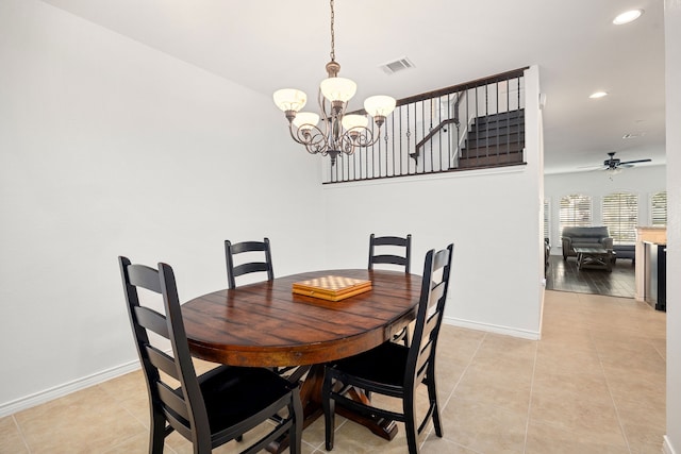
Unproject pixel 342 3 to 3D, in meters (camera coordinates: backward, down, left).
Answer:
(-2.14, -1.54, -0.01)

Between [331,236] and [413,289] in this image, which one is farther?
[331,236]

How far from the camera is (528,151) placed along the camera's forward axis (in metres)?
2.94

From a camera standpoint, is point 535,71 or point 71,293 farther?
point 535,71

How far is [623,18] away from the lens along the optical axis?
233cm

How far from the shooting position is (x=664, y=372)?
2285 millimetres

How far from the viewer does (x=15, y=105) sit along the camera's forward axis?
6.59ft

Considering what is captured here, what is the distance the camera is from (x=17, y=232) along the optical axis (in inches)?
79.0

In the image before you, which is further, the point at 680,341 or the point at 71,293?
the point at 71,293

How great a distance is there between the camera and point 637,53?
113 inches

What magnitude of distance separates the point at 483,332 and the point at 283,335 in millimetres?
2729

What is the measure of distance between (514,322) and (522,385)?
102cm

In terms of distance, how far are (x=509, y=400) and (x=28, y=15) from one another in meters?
4.06

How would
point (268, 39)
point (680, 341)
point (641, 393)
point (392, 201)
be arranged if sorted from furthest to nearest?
point (392, 201) > point (268, 39) > point (641, 393) > point (680, 341)

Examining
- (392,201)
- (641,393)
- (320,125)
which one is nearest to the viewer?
(641,393)

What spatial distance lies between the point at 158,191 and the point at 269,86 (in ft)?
5.48

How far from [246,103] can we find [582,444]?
12.8 ft

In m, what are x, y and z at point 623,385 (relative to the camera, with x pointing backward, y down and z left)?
(-2.14, 1.10, -1.95)

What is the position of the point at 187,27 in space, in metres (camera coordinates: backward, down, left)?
(-2.40, -1.55, 1.18)

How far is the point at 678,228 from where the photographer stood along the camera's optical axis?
1.35 metres

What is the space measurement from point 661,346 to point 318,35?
3985 millimetres

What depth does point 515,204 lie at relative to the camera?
3043 millimetres

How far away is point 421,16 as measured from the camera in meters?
2.30
